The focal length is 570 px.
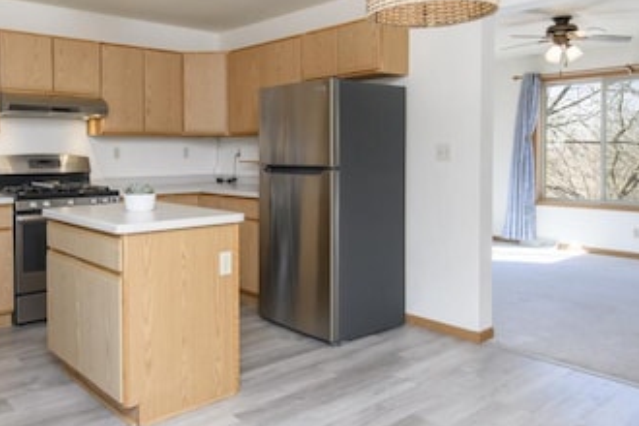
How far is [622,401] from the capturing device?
2.93m

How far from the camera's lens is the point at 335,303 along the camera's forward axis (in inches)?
141

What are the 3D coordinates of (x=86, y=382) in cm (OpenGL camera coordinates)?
(-118, -84, -282)

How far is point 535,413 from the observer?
2754 mm

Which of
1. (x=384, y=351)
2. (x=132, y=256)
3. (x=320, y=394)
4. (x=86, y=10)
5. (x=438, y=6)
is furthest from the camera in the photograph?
(x=86, y=10)

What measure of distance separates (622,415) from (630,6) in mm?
3523

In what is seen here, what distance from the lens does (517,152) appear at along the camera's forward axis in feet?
24.2

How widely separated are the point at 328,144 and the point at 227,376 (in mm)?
1502

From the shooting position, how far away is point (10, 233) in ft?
12.1

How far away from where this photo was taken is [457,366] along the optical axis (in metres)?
3.29

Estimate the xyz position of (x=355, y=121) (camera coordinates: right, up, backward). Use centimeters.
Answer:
(22, 59, -359)

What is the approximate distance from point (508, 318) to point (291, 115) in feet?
7.02

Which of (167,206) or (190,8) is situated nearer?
(167,206)

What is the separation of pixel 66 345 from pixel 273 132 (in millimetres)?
1865

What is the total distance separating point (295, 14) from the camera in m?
4.77

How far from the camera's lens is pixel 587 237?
23.2ft

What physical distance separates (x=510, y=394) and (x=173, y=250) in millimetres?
1802

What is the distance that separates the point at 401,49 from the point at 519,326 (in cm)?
206

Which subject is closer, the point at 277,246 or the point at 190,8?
the point at 277,246

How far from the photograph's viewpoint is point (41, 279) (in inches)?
151

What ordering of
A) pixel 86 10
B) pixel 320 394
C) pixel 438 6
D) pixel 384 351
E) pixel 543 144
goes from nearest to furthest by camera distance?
pixel 438 6 → pixel 320 394 → pixel 384 351 → pixel 86 10 → pixel 543 144

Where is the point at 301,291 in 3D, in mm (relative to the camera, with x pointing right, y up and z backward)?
(-135, -503, -3751)

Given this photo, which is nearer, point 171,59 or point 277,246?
point 277,246
